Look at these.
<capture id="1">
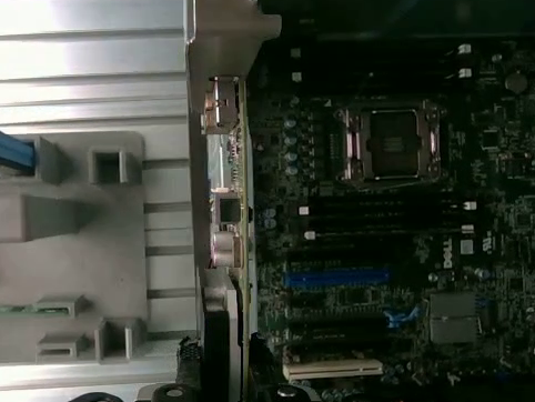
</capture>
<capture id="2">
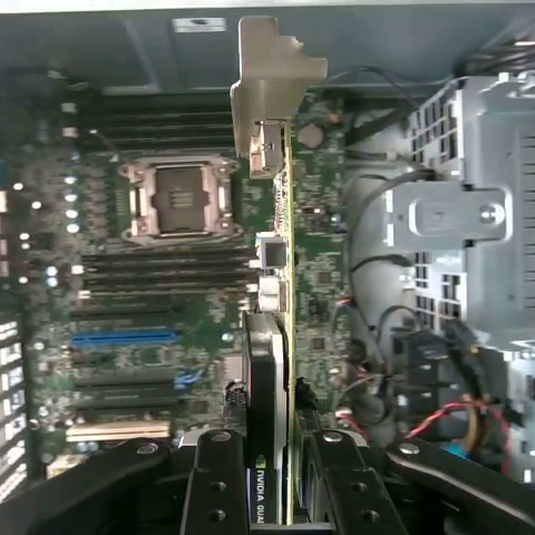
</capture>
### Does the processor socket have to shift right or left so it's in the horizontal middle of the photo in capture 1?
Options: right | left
left

